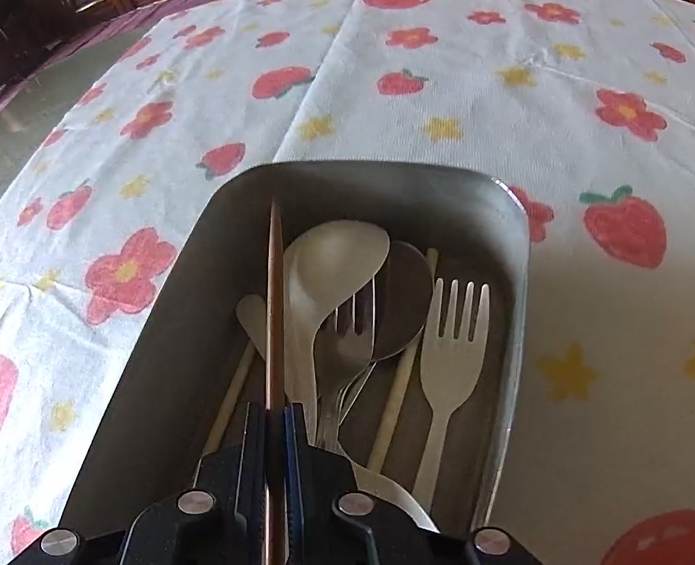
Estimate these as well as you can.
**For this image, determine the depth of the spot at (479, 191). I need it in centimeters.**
~15.1 cm

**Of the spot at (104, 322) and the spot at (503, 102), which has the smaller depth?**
the spot at (104, 322)

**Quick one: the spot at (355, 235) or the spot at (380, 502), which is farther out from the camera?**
the spot at (355, 235)

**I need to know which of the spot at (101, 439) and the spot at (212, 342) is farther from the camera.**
the spot at (212, 342)

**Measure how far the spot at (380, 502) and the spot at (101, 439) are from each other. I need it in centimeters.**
~9.7 cm

